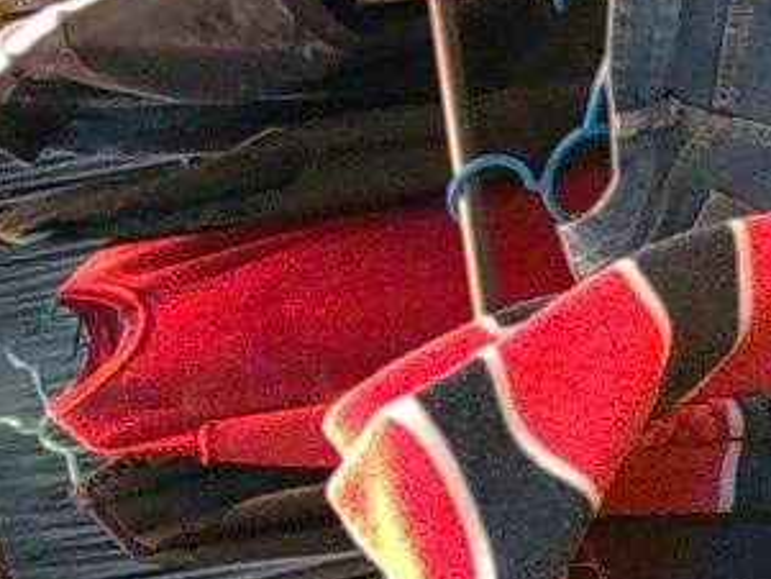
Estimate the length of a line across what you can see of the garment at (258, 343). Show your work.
Physical span ≈ 18.6 cm
Edges: (242, 231), (276, 465)
Span in the image = √((276 − 242)² + (465 − 231)²) = 236 px
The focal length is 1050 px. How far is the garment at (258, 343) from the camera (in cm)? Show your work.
Distance = focal length × physical span ÷ span in the image = 1050 × 18.6 ÷ 236 = 82.8 cm
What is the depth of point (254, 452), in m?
0.783
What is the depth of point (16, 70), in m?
0.731
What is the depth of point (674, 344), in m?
0.096
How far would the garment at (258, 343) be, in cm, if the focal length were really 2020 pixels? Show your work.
Distance = focal length × physical span ÷ span in the image = 2020 × 18.6 ÷ 236 = 159.2 cm
